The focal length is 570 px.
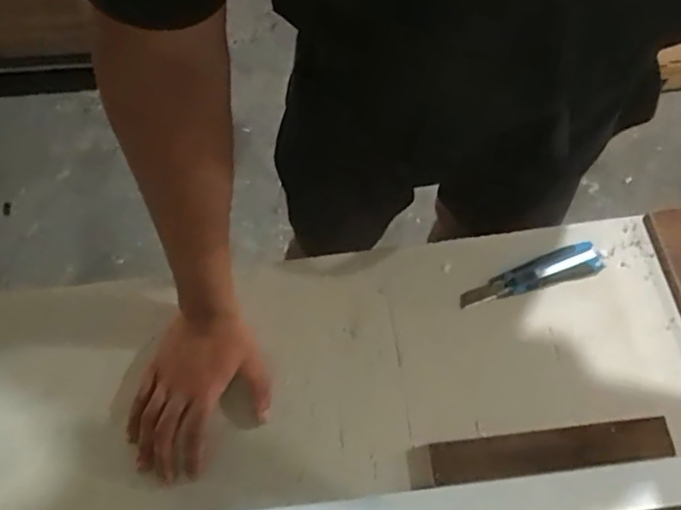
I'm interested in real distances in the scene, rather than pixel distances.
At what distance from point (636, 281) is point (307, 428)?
436 mm

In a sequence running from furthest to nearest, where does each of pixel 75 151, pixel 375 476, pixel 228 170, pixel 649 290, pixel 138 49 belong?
1. pixel 75 151
2. pixel 649 290
3. pixel 375 476
4. pixel 228 170
5. pixel 138 49

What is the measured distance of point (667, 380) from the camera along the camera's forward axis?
626 millimetres

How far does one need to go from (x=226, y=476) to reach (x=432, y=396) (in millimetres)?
235

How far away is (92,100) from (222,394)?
132.1 centimetres

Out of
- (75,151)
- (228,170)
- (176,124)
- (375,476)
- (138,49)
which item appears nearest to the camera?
(138,49)

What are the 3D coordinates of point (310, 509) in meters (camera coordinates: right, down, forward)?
(-0.030, 0.263, 0.585)

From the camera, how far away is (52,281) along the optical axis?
1.44 m

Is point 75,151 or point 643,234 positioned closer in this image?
point 643,234

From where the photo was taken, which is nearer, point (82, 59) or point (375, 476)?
point (375, 476)

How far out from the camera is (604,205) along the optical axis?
1685mm

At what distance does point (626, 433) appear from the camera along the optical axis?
1.958 ft

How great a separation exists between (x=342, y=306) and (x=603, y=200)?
51.74 inches

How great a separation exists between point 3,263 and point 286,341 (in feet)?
3.59

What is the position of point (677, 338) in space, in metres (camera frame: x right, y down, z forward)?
(0.396, 0.099, 0.649)

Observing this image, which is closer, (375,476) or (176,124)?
(176,124)

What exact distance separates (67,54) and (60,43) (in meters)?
0.03

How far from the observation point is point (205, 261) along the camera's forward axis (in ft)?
1.80

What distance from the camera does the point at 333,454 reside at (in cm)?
61.1

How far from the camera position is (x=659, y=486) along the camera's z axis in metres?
0.56

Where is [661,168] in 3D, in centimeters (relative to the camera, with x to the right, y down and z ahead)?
(100.6, -27.1, 173.0)

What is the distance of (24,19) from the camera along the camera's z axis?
147.2cm

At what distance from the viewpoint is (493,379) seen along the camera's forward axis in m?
0.64
